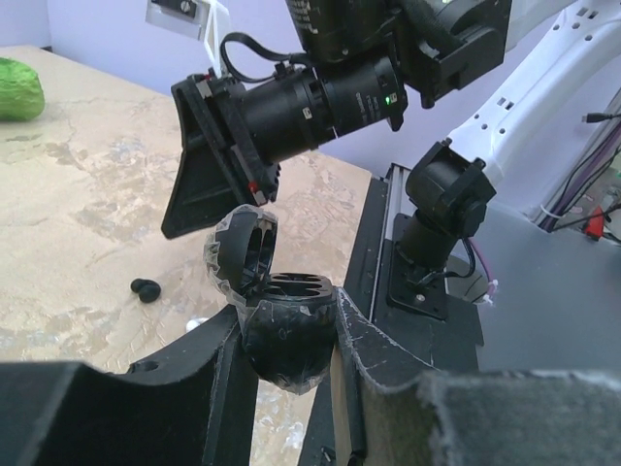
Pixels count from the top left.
Query: Could you tell me how far apart the point at (x=38, y=103) and the point at (x=24, y=141) really are in centimeters? Leave out the unit.
Result: 6.0
Query: Which of the small black charging case and the point at (x=118, y=233) is at the greater distance from the camera? (Use 'unknown' if it's out of view.)
Result: point at (x=118, y=233)
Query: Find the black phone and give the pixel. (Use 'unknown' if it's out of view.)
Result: unknown
